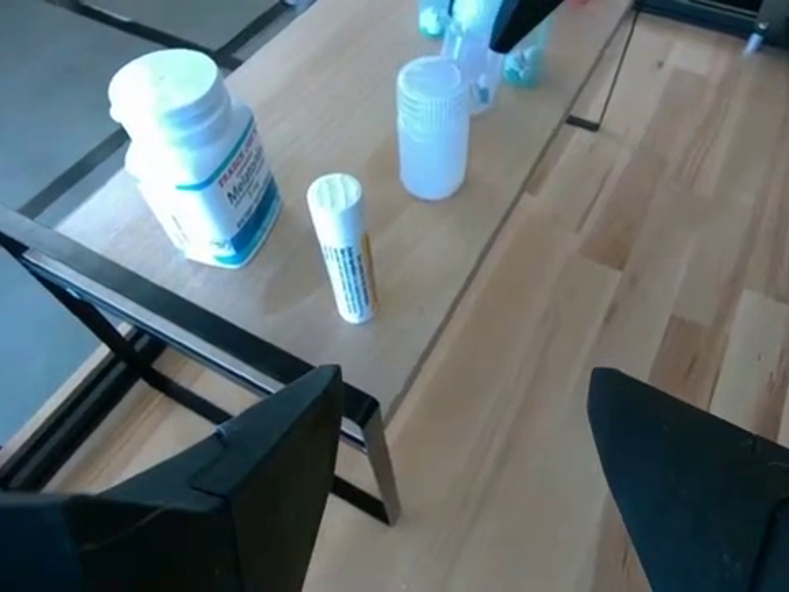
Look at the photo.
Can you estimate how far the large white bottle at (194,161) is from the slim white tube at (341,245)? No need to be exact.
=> about 7 cm
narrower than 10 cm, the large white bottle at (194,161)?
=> yes
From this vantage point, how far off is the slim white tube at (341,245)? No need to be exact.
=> about 18 cm
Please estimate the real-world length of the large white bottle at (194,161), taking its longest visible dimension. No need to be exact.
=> about 9 cm
